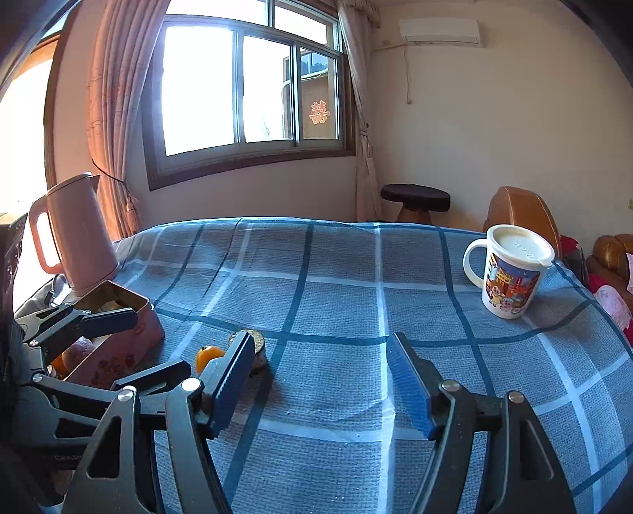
[request] How far is the point at column 299, row 211 located from the point at column 211, row 199?
(a) 179 cm
(b) 115 cm
(c) 48 cm
(d) 74 cm
[reply] d
[request] how far away is the point at column 299, row 211 from the camera in this shot
(a) 180 cm
(b) 275 cm
[reply] a
[request] Tell me which of the point at column 467, row 209 and the point at column 211, row 199 is more distant from the lens.
(a) the point at column 467, row 209
(b) the point at column 211, row 199
[reply] a
[request] What depth does the camera see the point at column 336, row 252 at?
(a) 35 cm
(b) 65 cm
(c) 122 cm
[reply] a
